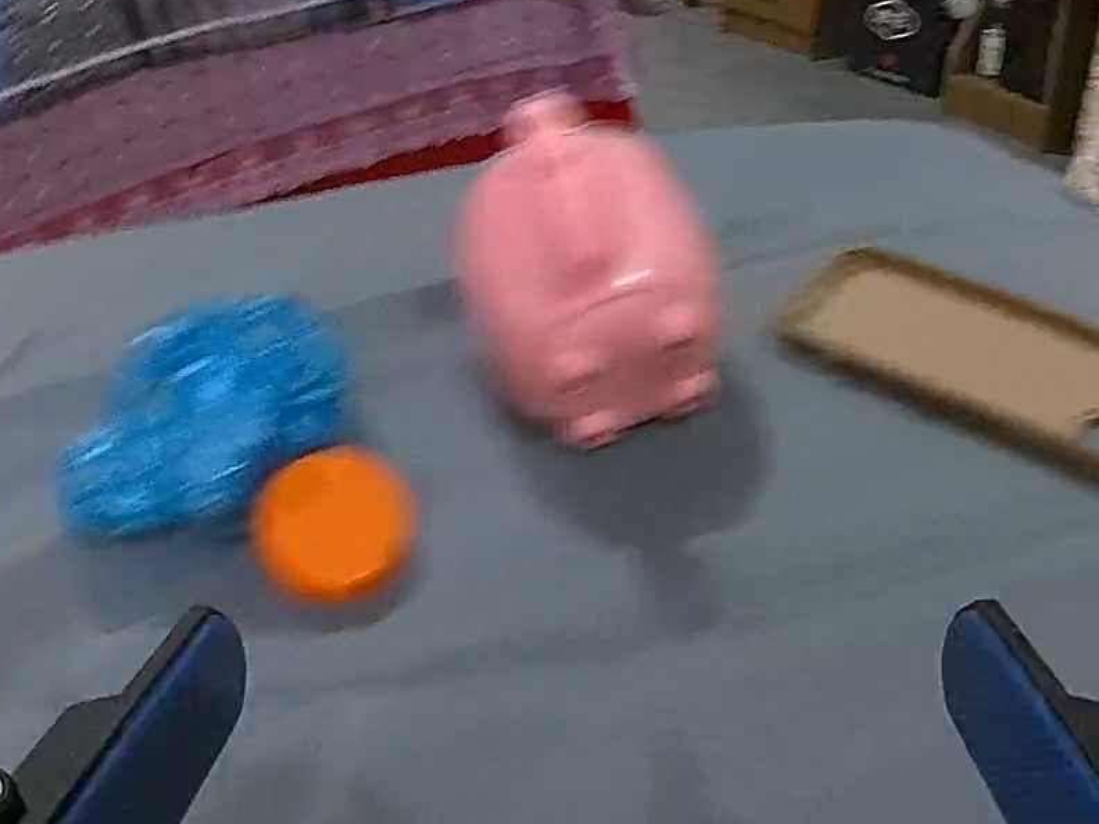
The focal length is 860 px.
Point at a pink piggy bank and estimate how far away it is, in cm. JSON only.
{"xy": [584, 253], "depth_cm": 21.7}
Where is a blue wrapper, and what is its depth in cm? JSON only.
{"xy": [229, 390], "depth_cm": 21.5}
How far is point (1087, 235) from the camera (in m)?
0.35
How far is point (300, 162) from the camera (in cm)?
105.5
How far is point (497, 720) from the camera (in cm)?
18.5
